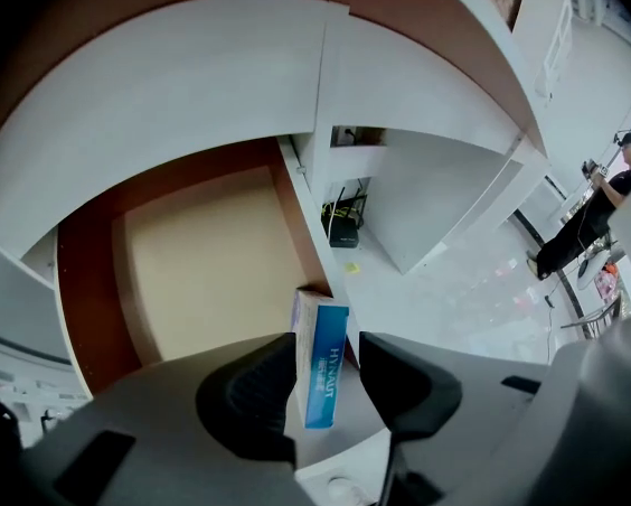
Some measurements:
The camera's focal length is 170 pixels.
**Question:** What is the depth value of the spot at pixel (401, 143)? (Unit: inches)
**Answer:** 22.2 inches

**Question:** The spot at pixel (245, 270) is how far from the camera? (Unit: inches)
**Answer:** 9.1 inches

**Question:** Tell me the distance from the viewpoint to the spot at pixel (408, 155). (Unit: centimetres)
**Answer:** 55.0 centimetres

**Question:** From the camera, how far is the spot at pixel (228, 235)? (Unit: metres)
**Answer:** 0.230 metres

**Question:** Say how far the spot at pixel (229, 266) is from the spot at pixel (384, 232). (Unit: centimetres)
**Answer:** 81.6 centimetres

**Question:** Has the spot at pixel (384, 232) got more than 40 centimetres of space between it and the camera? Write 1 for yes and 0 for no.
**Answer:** 1

